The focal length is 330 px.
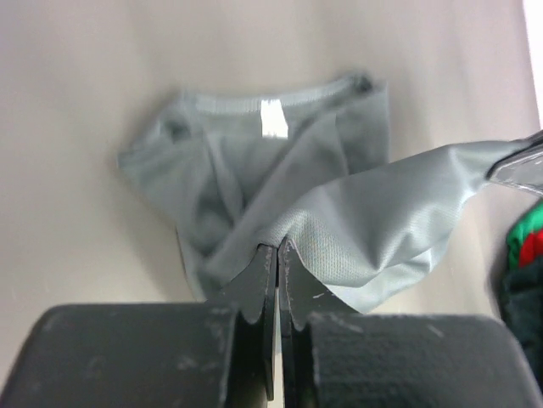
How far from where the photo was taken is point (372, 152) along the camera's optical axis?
30.5 centimetres

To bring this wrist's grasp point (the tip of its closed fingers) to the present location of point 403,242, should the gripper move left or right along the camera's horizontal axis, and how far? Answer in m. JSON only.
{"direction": "right", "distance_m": 0.071}

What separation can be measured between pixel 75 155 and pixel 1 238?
5.6 cm

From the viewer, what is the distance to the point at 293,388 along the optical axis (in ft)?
0.21

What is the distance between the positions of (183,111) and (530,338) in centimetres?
56.2

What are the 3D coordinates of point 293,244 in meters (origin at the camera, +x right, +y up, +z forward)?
(0.008, -0.017, 0.144)

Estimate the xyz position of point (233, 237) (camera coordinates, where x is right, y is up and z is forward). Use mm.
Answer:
(-29, -22, 225)

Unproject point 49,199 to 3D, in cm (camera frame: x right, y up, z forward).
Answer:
(-12.4, 0.3, 18.0)

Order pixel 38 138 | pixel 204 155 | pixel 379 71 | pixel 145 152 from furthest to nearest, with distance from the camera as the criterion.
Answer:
1. pixel 379 71
2. pixel 204 155
3. pixel 145 152
4. pixel 38 138

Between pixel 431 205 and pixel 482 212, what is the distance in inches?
12.90

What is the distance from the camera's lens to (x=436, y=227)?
0.648 feet

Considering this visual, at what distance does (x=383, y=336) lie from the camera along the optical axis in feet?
0.10

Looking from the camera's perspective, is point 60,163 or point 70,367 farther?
point 60,163

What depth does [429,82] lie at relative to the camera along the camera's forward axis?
0.38 meters

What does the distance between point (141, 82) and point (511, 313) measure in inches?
21.33

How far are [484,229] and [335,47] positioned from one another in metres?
0.34

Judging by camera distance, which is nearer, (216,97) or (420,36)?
(216,97)

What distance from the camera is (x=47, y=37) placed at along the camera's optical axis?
0.584 ft

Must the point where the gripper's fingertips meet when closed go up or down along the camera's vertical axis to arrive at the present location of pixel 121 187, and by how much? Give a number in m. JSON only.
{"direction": "up", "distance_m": 0.030}

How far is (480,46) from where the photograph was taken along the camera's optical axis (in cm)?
44.3

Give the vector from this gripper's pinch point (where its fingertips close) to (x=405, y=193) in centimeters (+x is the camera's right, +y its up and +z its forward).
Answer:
(7.5, 2.6, 4.3)

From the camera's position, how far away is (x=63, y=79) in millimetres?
182

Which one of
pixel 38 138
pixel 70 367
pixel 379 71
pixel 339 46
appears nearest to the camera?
pixel 70 367

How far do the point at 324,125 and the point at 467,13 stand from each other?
1.001 feet

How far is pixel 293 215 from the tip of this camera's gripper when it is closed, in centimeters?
1.6

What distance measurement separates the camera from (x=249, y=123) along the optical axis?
9.76 inches
